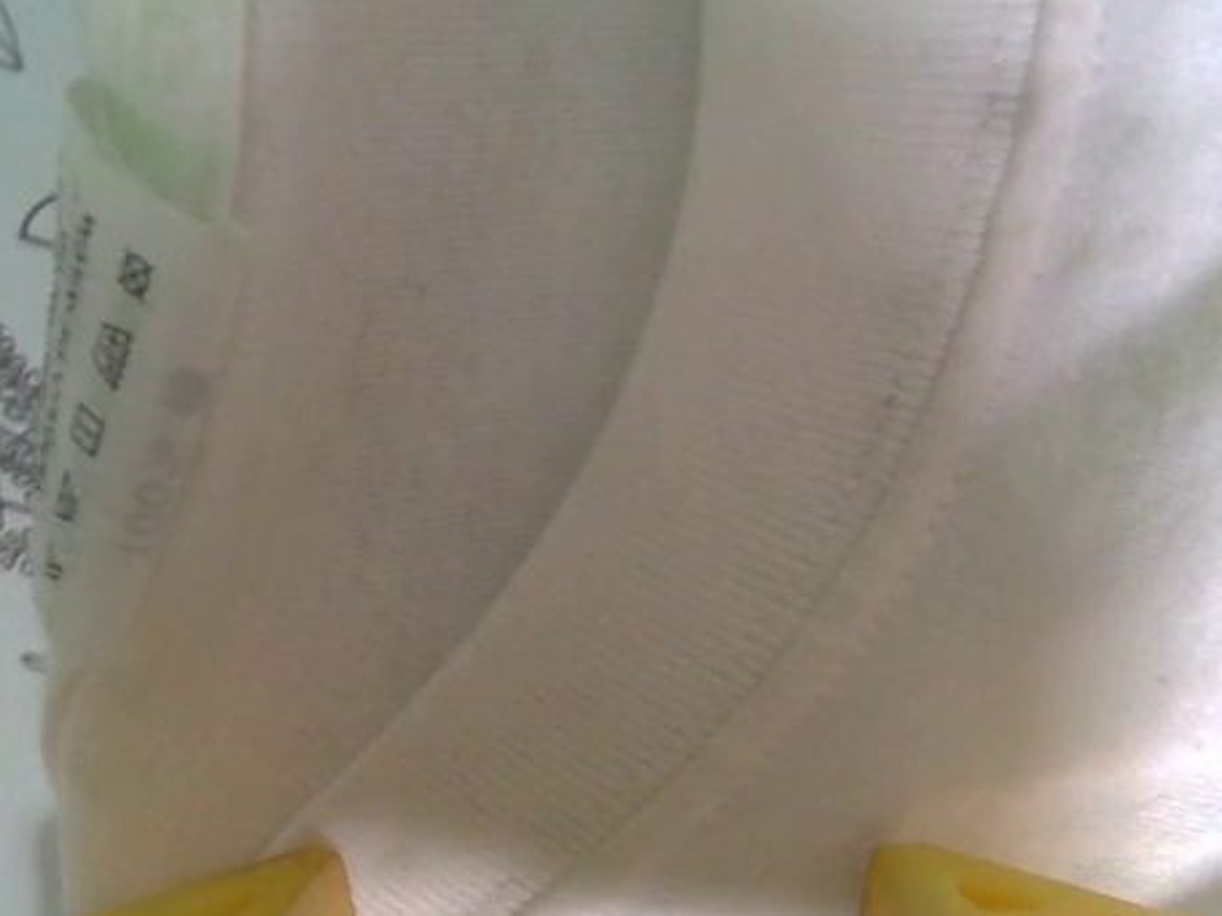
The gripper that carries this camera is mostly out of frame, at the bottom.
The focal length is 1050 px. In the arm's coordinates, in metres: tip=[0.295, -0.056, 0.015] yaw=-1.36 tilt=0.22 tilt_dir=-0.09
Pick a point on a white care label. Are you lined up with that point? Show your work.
White care label: at (103, 390)
Spot straight below the gripper: (606, 894)
Gap right in the image ≈ -0.039 m
Gap up in the image ≈ 0.045 m
Image right, in the arm's axes = (cos(yaw), sin(yaw)) = (cos(-1.36), sin(-1.36)) = (0.209, -0.978)
Image up, in the arm's axes = (-sin(yaw), cos(yaw)) = (0.978, 0.209)
Move = gap right × image right + gap up × image up = -0.039 × (0.209, -0.978) + 0.045 × (0.978, 0.209) = (0.036, 0.048) m
Goal = tip + move = (0.295, -0.056) + (0.036, 0.048) = (0.331, -0.008) m
Length of the move = √(0.036² + 0.048²) = 0.060 m
Lined up (within 0.02 m)? 0.060 ≥ 0.02, so no
